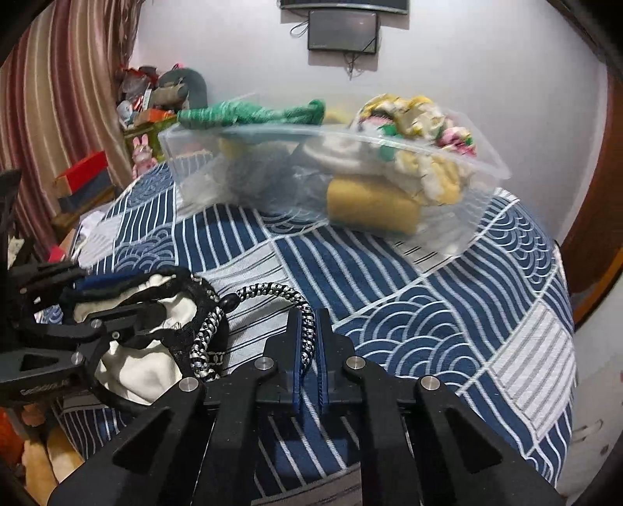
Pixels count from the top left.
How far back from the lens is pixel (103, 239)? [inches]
7.7 inches
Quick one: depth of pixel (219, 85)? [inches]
50.7 inches
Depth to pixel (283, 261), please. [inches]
6.1 inches
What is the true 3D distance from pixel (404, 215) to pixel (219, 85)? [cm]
177.2 centimetres
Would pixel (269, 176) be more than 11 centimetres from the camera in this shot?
yes
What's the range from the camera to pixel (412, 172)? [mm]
115 millimetres
